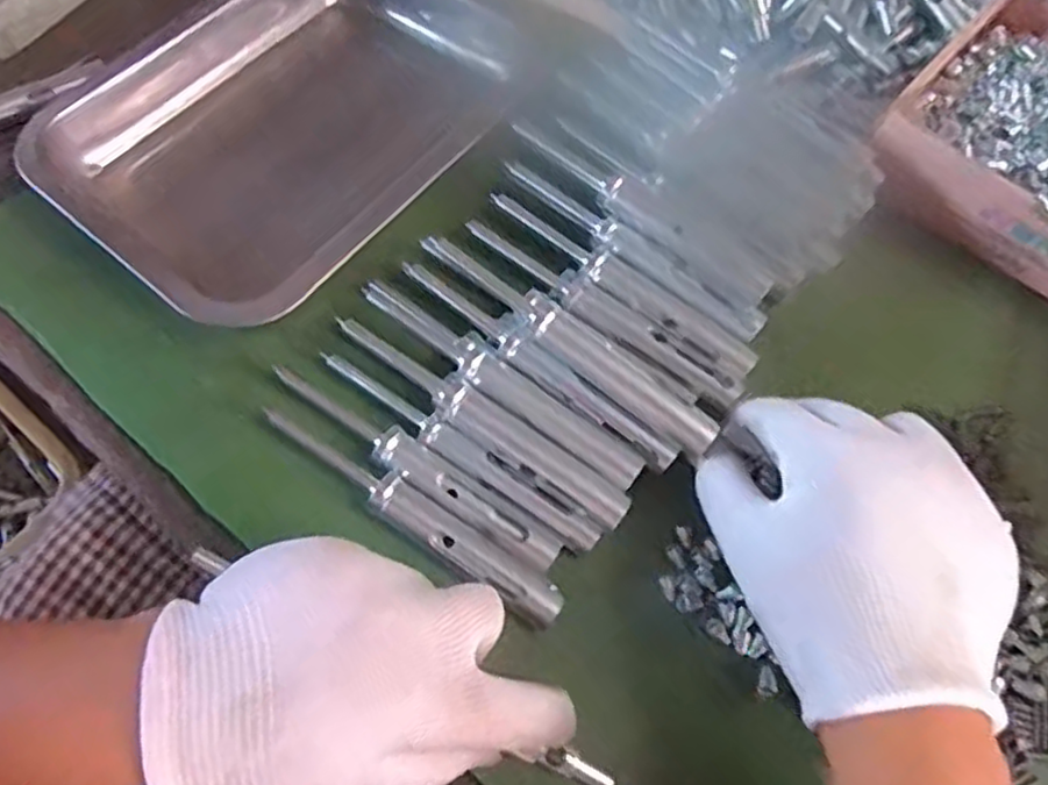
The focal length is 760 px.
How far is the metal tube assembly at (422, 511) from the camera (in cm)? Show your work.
Endpoints: (267, 407), (558, 615)
Real size ≈ 15.5 cm
Size in pixels = sqrt((558 - 267)^2 + (615 - 407)^2) = 358 px
Distance = focal length * real size / size in pixels = 760 * 15.5 / 358 = 32.9 cm
